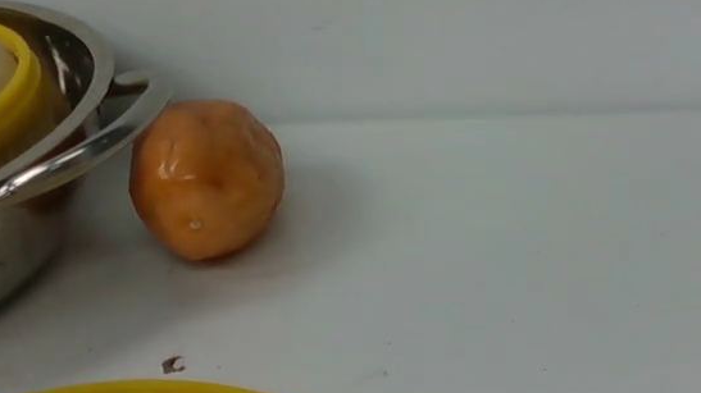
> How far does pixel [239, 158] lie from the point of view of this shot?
In camera coordinates, pixel [239, 158] has a depth of 45.6 cm.
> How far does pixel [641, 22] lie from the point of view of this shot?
In camera coordinates, pixel [641, 22] has a depth of 53.4 cm.
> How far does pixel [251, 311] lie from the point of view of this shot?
In camera coordinates, pixel [251, 311] has a depth of 44.3 cm.
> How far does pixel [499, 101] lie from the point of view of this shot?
In camera coordinates, pixel [499, 101] has a depth of 57.0 cm.
